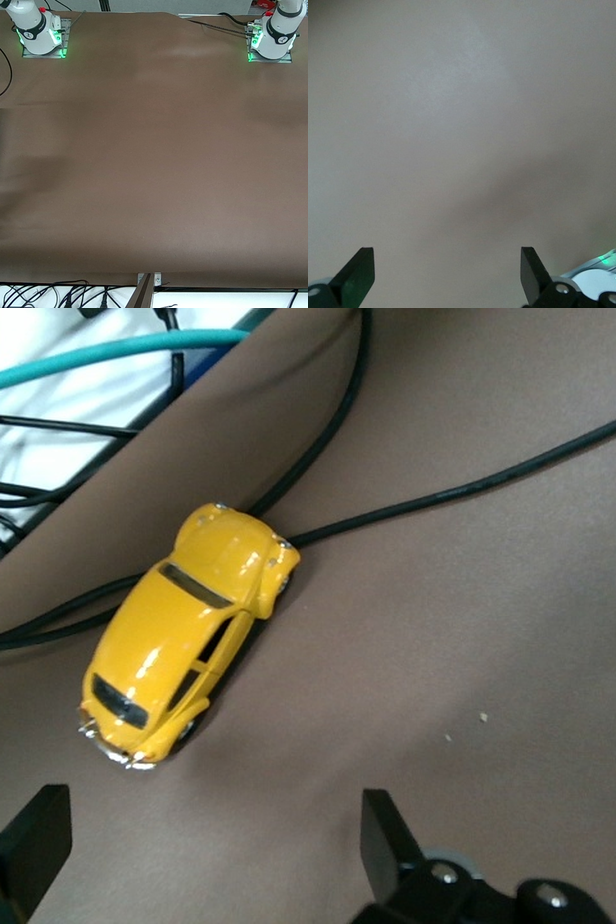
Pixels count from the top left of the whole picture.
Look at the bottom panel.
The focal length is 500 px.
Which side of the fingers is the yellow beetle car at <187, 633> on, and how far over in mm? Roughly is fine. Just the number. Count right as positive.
-12

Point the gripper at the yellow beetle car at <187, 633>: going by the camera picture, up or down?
up

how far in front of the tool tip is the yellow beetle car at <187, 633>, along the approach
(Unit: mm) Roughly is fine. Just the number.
16

